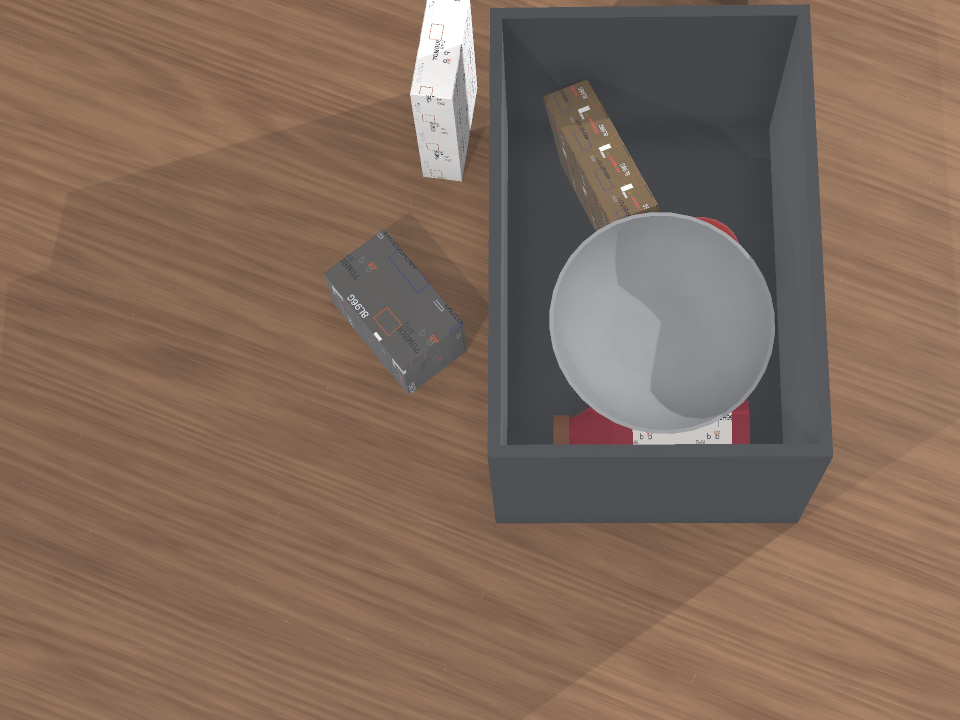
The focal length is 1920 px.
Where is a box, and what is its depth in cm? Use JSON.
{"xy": [596, 157], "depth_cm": 159.3}
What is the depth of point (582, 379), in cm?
151.8
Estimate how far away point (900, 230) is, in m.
1.73
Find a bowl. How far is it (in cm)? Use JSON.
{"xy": [662, 323], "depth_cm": 155.1}
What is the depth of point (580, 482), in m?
1.52
